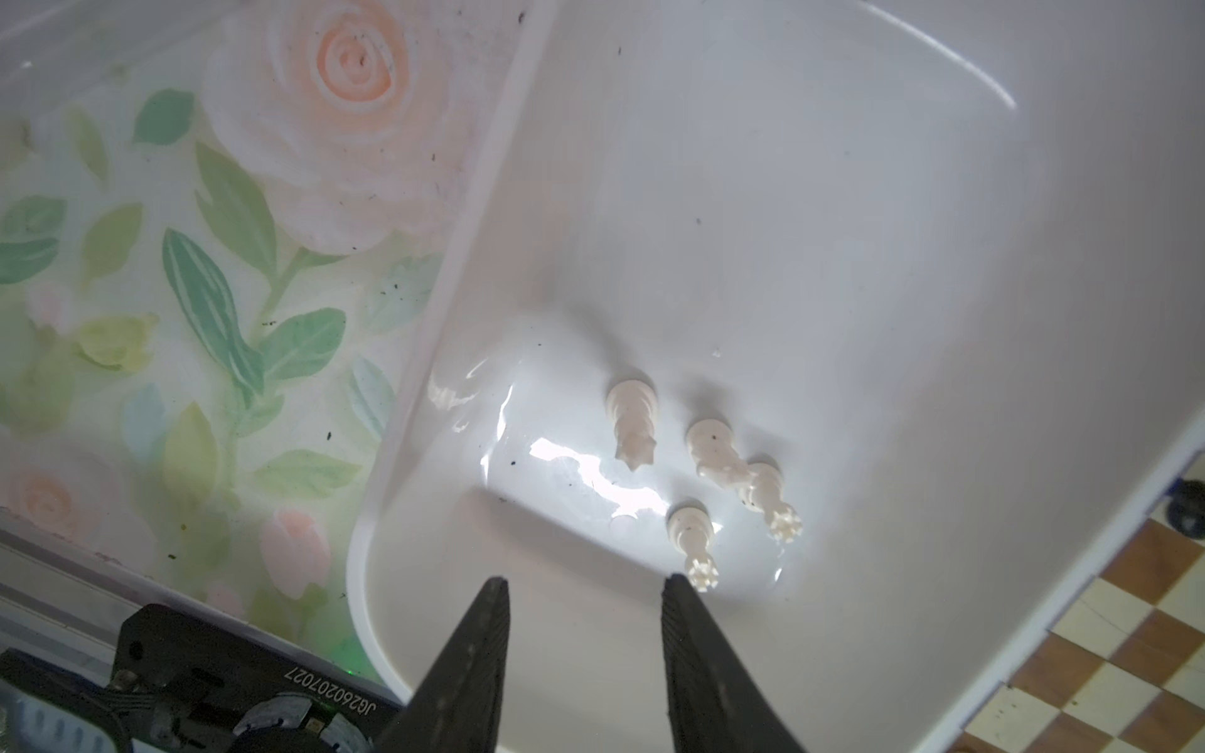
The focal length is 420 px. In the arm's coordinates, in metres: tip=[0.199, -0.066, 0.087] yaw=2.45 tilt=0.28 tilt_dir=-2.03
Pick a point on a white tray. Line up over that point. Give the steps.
White tray: pixel (816, 196)
Where the gripper would land: (595, 459)
Gap right in the picture ≈ 0.075 m
Gap up in the picture ≈ 0.092 m
Picture right, in the arm's axes = (cos(yaw), sin(yaw)) = (cos(2.45), sin(2.45)) = (-0.770, 0.638)
Picture up, in the arm's axes = (-sin(yaw), cos(yaw)) = (-0.638, -0.770)
Move = gap right × picture right + gap up × picture up = 0.075 × (-0.770, 0.638) + 0.092 × (-0.638, -0.770) = (-0.116, -0.023) m
Goal = tip + move = (0.199, -0.066) + (-0.116, -0.023) = (0.083, -0.089) m
Length of the move = √((-0.116)² + (-0.023)²) = 0.118 m
Lined up already (within 0.02 m)? 0.118 ≥ 0.02, so no
